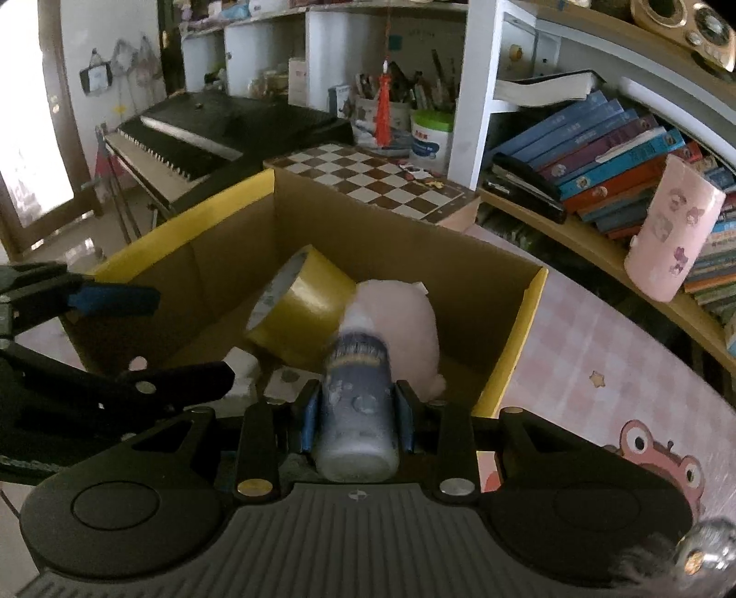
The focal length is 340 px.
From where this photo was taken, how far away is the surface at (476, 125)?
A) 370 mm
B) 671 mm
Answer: A
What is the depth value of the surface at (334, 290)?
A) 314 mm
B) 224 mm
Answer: B
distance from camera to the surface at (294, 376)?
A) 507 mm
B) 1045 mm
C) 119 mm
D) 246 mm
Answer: D
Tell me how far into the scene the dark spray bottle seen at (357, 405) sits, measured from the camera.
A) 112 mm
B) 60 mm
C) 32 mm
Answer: A
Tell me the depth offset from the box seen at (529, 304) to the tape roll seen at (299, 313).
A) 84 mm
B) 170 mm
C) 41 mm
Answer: C
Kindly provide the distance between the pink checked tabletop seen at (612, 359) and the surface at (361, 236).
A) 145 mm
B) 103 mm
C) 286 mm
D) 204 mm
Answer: C
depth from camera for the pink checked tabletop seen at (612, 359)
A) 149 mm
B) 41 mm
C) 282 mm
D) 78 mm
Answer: C
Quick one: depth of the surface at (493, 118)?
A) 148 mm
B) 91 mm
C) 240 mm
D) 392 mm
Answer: D
